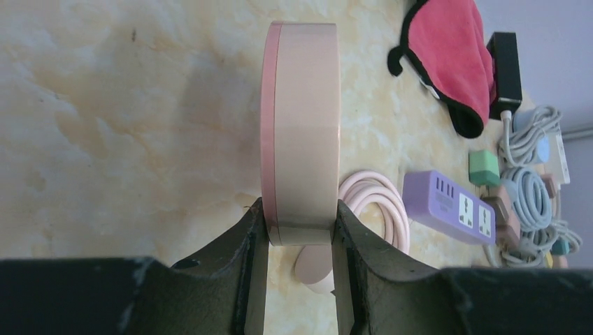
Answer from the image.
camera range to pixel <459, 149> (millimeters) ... 419
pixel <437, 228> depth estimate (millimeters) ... 340
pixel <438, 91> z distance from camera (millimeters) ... 385
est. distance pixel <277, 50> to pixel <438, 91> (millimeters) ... 340
